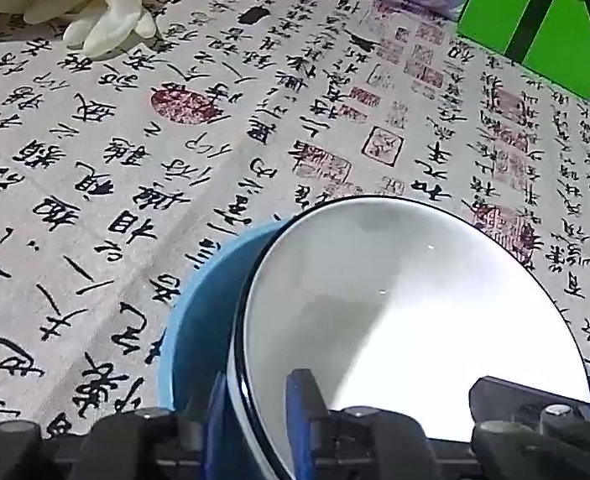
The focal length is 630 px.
Please report the distance between the lens and the spot at pixel (292, 225). Use metres. Number only. -> 0.179
Please report the distance between the lens and the spot at pixel (179, 234). Use metres. Number only. -> 0.298
Please report the distance between the lens and the spot at pixel (312, 442). Use metres. Number only. -> 0.110
Please report the distance between the lens and the spot at pixel (345, 456). Use metres. Number only. -> 0.106
Please report the distance between the lens and the spot at pixel (133, 50). Use metres. Number only. -> 0.411
Please report the distance between the lens and the spot at pixel (439, 229). Use metres. Number only. -> 0.205
Judging from the image, how far is the spot at pixel (312, 442) from the spot at pixel (439, 229)? Use metres. Number only. -> 0.112
Depth of the spot at pixel (63, 242) from the viewer? Use metres. Number only. -> 0.272
